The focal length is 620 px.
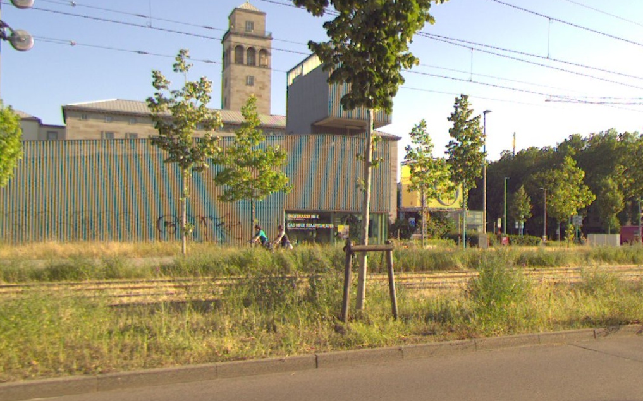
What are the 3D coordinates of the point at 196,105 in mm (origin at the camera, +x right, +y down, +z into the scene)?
(-3647, -2698, 19225)

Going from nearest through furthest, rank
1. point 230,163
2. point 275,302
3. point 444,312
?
point 444,312 → point 275,302 → point 230,163

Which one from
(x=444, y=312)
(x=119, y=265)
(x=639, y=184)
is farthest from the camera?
(x=639, y=184)

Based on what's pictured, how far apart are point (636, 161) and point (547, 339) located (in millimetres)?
22293

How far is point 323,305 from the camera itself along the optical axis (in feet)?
27.0

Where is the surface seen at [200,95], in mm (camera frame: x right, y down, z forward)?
(-3357, -2846, 18165)

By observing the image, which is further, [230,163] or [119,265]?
[230,163]

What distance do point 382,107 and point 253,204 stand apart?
32.3 m

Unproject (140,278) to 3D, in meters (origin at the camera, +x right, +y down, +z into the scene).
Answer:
(-4.01, 1.68, 14.48)

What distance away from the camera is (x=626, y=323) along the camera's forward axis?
8.15m

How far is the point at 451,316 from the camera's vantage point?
818cm

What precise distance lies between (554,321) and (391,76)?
3.87 meters

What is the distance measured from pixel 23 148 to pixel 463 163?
80.8 ft

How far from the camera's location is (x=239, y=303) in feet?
31.6

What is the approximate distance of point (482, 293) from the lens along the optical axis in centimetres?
868

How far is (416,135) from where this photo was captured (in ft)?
128

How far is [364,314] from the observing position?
8.10 metres

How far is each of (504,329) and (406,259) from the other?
37.8ft

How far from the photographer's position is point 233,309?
8.88 meters

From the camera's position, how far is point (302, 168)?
40829 millimetres

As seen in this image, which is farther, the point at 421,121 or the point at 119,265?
the point at 421,121

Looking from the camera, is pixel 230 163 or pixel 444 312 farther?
pixel 230 163

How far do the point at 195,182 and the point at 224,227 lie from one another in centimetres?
309
